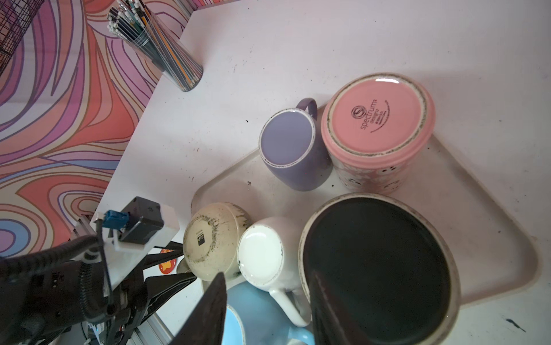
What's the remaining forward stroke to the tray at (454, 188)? Something like 4.7 in.
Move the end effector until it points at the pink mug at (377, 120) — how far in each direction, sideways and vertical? It needs 3.9 in right and 2.0 in up.
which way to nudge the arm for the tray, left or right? Easy: right.
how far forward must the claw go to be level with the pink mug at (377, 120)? Still 4.0 in.
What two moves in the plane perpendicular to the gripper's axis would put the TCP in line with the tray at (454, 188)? The alignment correction needed for the tray at (454, 188) in gripper coordinates is 8.4 in right and 1.0 in down.
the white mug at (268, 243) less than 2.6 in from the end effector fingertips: No
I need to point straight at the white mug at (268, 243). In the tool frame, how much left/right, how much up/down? The gripper should go 0.2 in right and 2.1 in down.
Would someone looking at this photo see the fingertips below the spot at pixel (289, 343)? No.
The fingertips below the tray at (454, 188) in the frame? Yes.
